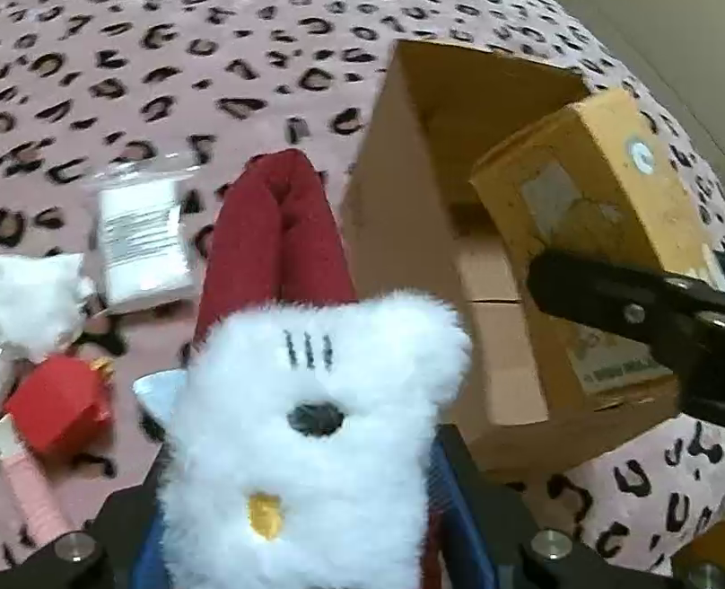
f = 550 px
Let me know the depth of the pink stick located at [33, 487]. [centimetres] Somewhere near 27.3 cm.
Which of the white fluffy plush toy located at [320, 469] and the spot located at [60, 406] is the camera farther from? That would be the spot located at [60, 406].
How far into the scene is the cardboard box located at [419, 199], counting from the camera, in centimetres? 28.1 cm.
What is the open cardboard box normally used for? It is normally used for packing, storing or shipping things.
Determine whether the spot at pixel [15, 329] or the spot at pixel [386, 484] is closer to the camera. The spot at pixel [386, 484] is closer to the camera.
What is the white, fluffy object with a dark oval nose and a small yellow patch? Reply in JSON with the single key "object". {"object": "plush toy"}
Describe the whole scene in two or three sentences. A fluffy white plush item with a dark red padded part behind it is in the foreground, on a pale pink cloth with dark leopard-style spots. An open brown cardboard box is on the right, with a worn yellow-orange box over it and a black gripper part nearby. On the left are a small clear packet with white contents, a red angular object, a white crumpled-looking item and a pink stick.
